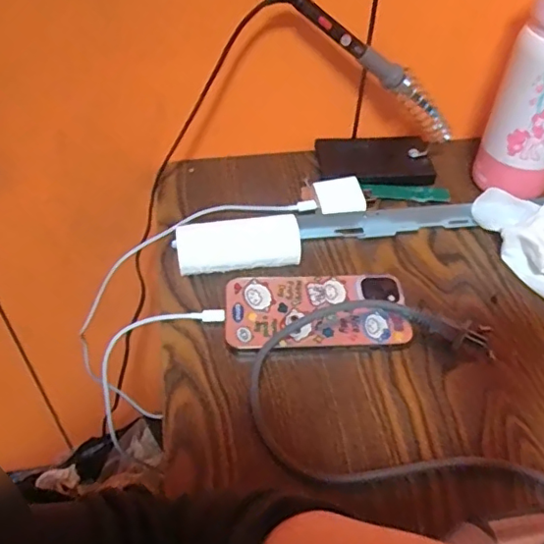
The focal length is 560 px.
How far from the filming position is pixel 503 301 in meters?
0.476

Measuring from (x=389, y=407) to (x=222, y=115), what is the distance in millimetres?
331

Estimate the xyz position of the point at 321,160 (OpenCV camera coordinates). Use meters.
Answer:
(0.053, -0.119, 0.600)

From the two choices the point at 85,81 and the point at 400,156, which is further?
the point at 400,156

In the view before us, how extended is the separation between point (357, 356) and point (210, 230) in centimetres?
16.8

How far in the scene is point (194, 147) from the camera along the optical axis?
1.938 feet

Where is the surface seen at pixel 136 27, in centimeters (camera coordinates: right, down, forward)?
(-12.1, -21.8, 50.1)

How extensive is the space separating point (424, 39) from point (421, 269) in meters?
0.225

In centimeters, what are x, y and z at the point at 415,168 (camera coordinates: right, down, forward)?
(14.8, -10.6, 57.6)

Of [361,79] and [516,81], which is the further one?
[361,79]

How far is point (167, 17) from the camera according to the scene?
0.506 meters

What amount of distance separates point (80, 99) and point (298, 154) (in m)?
0.229

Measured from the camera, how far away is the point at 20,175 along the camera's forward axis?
630 mm

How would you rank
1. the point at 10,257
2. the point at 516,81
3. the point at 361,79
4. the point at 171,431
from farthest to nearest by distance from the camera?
the point at 10,257 > the point at 361,79 > the point at 516,81 > the point at 171,431

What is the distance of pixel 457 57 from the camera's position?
55.4cm

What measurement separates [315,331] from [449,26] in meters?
0.323

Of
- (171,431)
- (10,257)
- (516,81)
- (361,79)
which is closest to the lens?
(171,431)

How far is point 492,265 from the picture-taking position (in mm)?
503

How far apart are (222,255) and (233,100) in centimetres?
17.5

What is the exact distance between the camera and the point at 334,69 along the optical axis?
548mm

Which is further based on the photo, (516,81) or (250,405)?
(516,81)

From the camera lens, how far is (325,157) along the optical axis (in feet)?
1.977

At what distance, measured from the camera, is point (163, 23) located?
0.509m
